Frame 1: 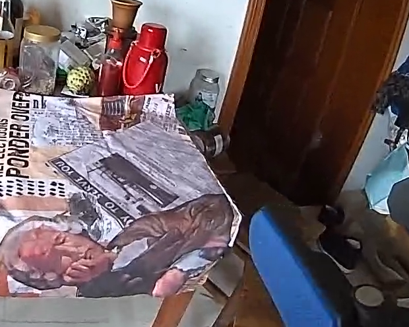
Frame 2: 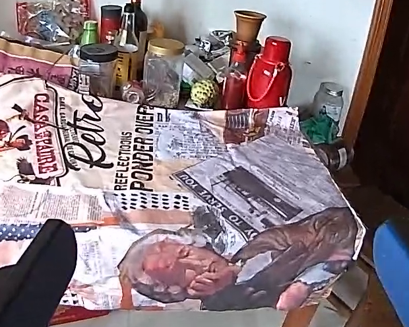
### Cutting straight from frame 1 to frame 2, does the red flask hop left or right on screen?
right

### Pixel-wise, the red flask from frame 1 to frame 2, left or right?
right

